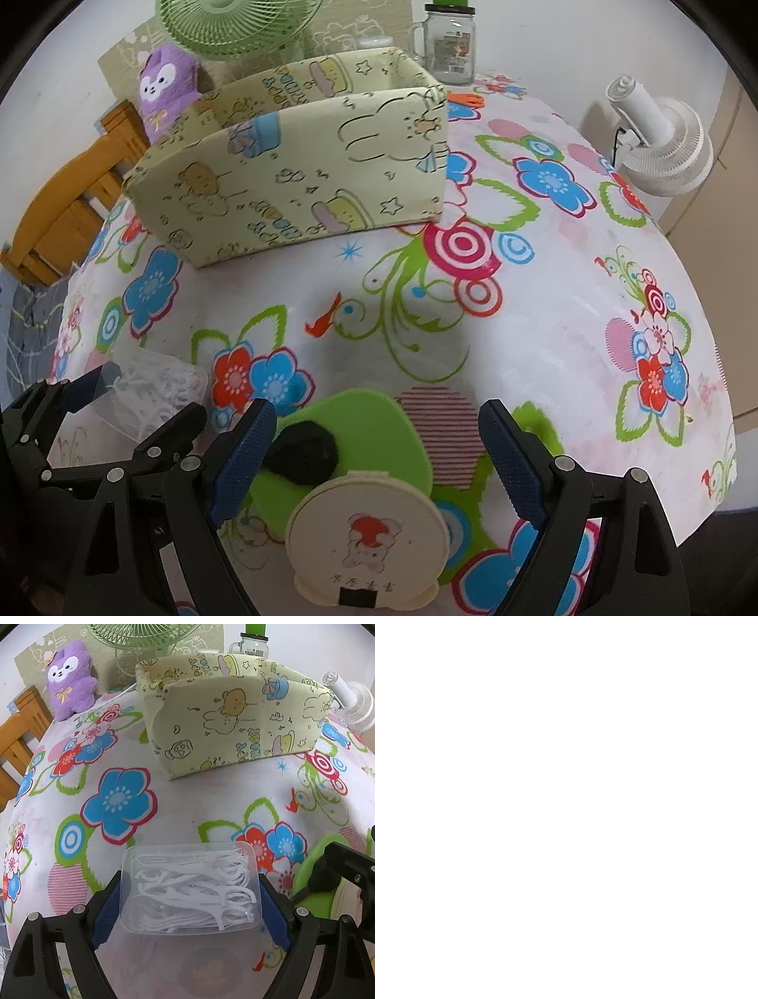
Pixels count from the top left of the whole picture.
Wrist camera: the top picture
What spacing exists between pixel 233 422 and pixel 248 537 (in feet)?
0.229

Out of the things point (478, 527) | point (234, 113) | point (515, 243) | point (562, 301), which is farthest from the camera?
point (234, 113)

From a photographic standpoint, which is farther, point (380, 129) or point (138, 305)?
point (138, 305)

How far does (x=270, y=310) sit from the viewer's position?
0.177 meters

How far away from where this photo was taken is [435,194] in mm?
164

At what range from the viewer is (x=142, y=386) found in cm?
13.4

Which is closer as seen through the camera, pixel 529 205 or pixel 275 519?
pixel 275 519

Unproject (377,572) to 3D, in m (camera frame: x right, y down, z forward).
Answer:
(0.000, 0.112, 0.096)

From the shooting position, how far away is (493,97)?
29.5 centimetres

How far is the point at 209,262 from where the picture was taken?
0.632 ft

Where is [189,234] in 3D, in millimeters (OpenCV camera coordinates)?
(-127, -60, 161)

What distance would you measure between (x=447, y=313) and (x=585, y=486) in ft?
0.391

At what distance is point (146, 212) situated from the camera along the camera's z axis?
5.20 inches

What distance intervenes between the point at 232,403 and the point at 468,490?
5.46 inches

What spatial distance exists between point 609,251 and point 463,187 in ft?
0.426

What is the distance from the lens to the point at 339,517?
0.105m

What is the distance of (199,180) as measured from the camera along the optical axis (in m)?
0.124
